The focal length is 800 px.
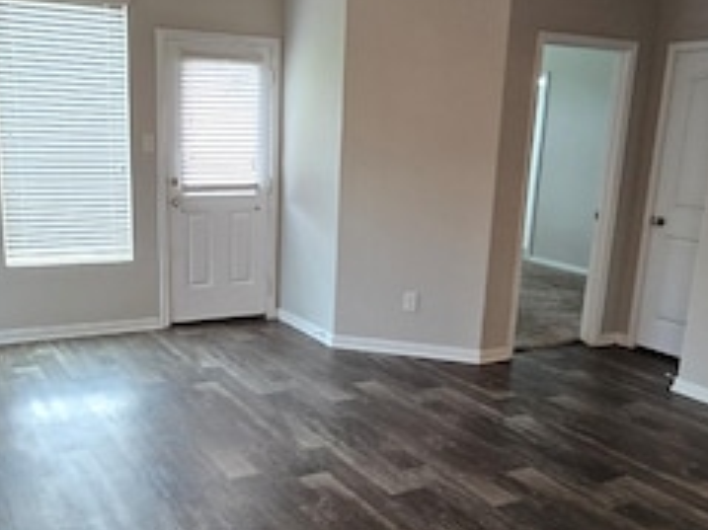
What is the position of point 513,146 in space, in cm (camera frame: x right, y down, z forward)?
(94, -70, 497)

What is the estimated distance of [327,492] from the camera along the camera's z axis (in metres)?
3.20

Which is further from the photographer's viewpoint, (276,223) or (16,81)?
(276,223)

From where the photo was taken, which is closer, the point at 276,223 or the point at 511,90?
the point at 511,90

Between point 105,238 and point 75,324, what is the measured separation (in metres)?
0.62

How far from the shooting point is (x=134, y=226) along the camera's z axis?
210 inches

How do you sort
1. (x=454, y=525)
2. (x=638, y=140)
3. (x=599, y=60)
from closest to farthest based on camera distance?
(x=454, y=525)
(x=638, y=140)
(x=599, y=60)

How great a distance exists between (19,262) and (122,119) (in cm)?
114

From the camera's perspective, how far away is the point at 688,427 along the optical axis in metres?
4.19

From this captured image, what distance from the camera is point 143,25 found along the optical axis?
5.13 m

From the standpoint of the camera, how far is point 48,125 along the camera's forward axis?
4.97 meters

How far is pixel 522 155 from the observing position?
5.02 m

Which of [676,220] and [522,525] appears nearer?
[522,525]

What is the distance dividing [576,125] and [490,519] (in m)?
6.04

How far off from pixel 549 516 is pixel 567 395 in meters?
1.57

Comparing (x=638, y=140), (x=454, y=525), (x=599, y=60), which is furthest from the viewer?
(x=599, y=60)

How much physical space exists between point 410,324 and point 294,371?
0.89m

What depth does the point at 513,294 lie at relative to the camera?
17.0 ft

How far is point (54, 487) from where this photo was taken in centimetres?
310

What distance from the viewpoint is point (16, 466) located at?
3.27 meters

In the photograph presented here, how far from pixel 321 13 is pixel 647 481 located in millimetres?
3349

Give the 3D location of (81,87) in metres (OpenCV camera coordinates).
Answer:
(-1.74, -1.12, 5.03)

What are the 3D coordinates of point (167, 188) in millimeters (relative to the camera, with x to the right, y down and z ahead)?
(-1285, -515, 5402)
